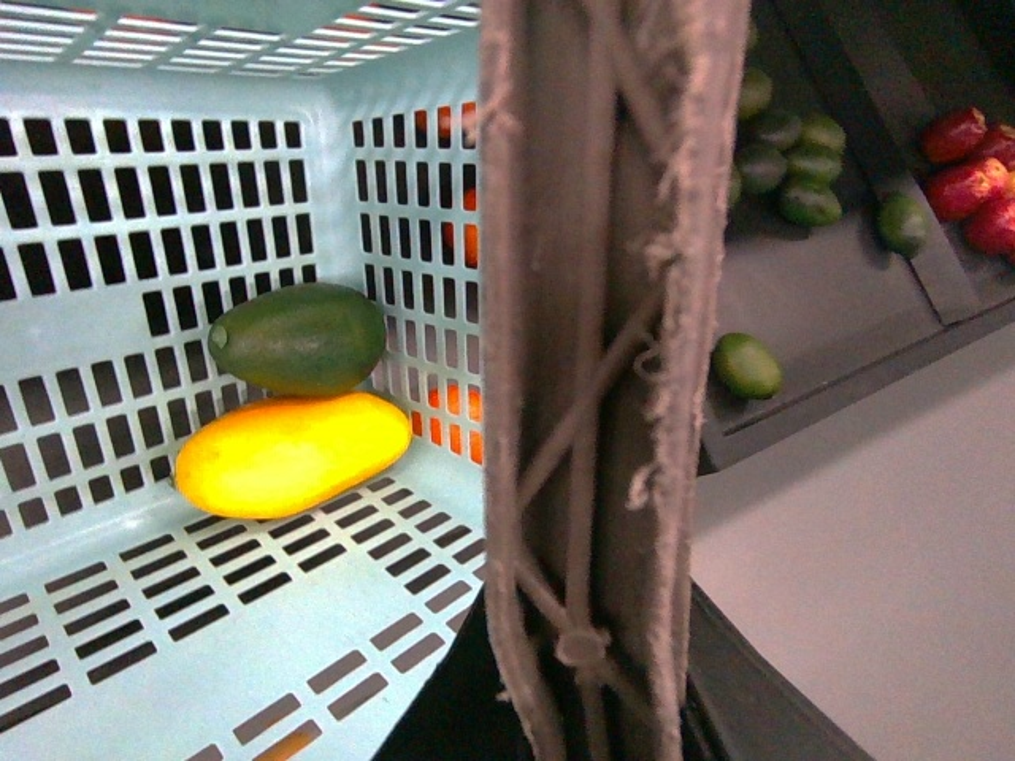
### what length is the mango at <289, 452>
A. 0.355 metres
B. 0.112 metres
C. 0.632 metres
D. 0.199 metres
B

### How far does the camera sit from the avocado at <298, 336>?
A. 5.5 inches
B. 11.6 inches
B

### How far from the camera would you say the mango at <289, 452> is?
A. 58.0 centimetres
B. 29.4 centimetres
B

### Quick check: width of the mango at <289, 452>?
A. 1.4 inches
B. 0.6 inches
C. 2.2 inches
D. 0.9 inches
C

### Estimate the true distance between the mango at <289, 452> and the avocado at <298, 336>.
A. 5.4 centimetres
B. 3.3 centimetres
A

